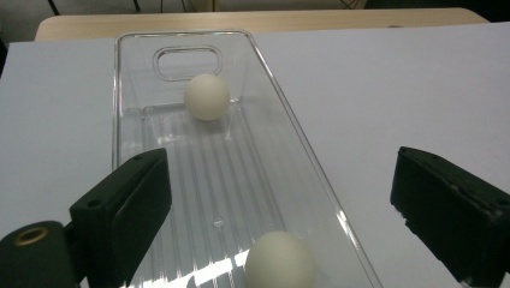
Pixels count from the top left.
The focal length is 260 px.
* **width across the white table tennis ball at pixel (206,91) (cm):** 4
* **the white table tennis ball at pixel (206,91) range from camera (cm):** 22
